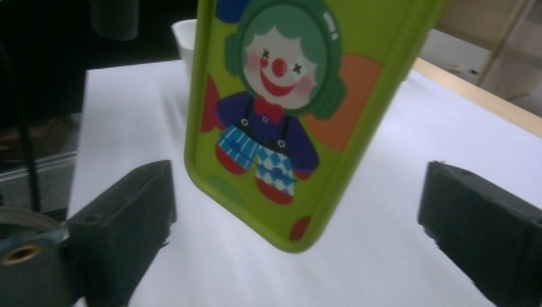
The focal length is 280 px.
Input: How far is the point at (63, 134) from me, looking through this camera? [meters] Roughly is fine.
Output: approx. 1.25 meters
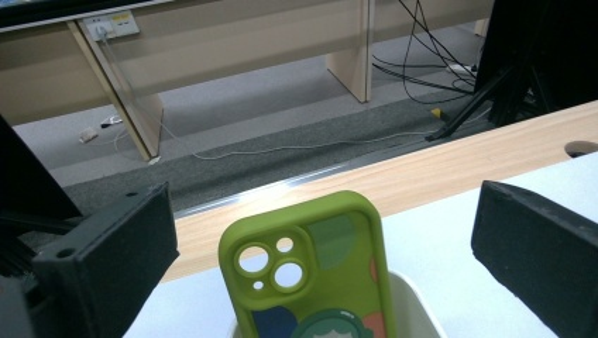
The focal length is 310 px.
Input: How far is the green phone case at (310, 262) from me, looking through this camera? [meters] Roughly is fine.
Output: approx. 0.14 meters
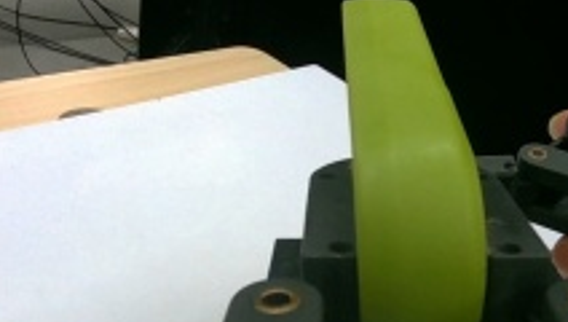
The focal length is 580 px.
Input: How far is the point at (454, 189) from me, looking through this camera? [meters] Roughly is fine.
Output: approx. 0.07 meters
